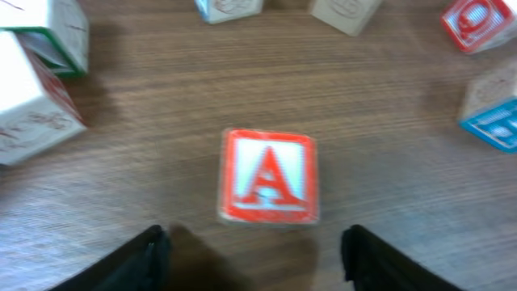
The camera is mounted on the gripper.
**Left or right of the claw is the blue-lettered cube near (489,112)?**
right

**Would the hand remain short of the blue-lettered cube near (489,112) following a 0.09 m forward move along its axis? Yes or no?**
no

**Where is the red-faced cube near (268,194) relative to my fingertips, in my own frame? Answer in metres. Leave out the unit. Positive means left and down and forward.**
[-0.004, -0.022, -0.003]

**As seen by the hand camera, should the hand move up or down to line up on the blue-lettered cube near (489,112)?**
up

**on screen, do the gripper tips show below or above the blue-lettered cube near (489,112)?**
below

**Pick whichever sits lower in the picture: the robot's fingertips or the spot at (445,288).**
the spot at (445,288)

